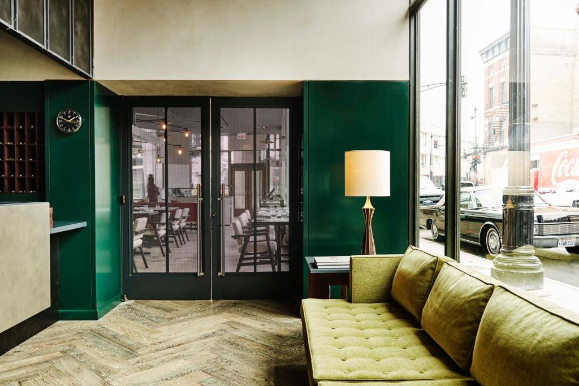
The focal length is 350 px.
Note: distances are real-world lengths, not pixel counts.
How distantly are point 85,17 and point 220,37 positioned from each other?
1288 millimetres

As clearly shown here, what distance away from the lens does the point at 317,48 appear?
137 inches

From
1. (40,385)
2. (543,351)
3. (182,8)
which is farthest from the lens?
(182,8)

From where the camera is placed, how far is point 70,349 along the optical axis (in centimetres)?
285

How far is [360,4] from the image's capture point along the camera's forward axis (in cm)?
347

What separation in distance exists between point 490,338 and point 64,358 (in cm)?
295

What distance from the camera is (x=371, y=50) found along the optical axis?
11.5 ft

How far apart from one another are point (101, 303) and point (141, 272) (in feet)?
1.77

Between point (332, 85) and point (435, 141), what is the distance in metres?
1.15

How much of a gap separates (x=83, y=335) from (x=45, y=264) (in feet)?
2.34

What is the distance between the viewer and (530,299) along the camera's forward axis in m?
1.32

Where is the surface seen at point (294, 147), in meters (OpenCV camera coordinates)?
(0.06, -0.52, 4.00)

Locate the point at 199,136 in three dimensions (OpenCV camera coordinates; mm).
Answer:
(-1027, -648, 4012)

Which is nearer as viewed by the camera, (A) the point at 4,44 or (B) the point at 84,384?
(B) the point at 84,384

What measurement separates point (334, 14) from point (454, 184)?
206cm

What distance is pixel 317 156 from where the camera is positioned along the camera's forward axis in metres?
3.52

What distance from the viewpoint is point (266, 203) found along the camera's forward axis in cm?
405

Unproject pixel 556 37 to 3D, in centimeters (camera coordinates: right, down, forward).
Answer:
(122, -71, 160)

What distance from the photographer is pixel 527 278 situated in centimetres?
186

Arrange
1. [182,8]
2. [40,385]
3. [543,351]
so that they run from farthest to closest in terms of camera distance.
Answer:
[182,8], [40,385], [543,351]

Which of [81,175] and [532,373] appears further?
[81,175]

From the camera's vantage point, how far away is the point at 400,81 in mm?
3504

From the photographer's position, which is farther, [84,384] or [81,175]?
[81,175]
